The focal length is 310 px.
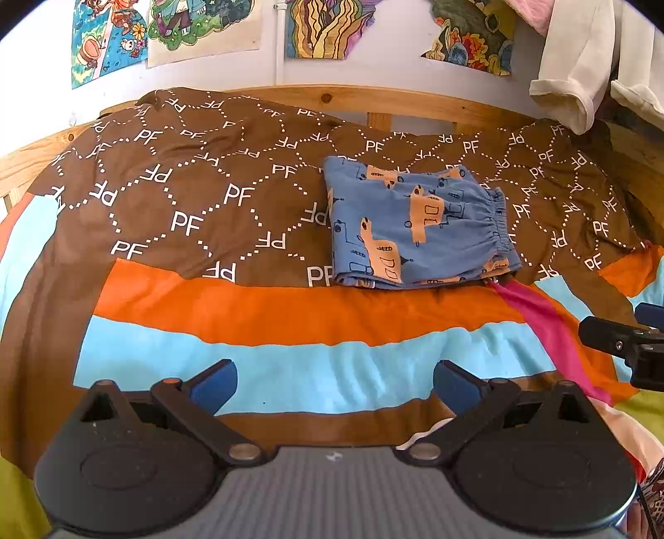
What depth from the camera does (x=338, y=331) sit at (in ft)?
0.851

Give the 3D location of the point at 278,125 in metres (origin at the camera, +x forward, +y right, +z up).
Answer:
(0.430, -0.090, 0.255)

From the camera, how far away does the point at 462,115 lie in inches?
21.09

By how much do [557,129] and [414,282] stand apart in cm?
48.3

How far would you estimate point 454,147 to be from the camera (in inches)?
20.17

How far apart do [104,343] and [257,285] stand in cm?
15.3

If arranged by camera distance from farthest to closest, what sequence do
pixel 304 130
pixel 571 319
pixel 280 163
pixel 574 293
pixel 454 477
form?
pixel 304 130, pixel 280 163, pixel 574 293, pixel 571 319, pixel 454 477

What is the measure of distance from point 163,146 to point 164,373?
0.267m

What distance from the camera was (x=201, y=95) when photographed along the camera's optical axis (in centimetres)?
39.8

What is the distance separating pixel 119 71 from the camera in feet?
1.440

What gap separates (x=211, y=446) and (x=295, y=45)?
68.5 cm

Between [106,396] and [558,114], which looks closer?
[106,396]

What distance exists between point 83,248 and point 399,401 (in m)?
0.292

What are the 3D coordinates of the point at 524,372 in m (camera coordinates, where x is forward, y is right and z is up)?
(0.219, 0.160, -0.071)

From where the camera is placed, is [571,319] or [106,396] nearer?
[106,396]

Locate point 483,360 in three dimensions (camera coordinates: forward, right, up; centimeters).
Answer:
(22.4, 11.9, -5.9)

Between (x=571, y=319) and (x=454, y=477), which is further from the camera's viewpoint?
(x=571, y=319)

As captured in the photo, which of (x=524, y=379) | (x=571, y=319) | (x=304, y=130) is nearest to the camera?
(x=524, y=379)

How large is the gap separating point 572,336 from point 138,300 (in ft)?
1.283

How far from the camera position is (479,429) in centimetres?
6.6

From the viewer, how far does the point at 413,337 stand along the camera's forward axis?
260mm

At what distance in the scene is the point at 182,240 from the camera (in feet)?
0.914

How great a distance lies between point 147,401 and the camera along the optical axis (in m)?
0.080
